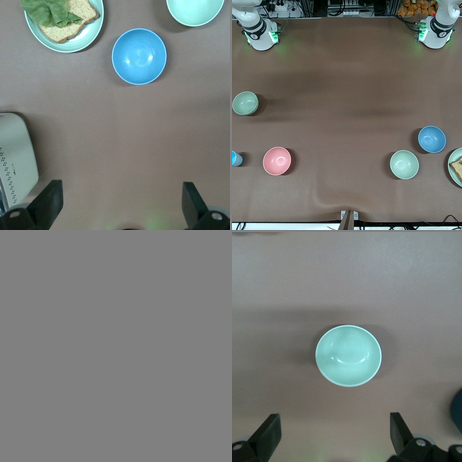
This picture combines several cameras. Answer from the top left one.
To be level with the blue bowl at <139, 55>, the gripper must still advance 40.1 cm.
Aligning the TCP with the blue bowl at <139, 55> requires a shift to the right.
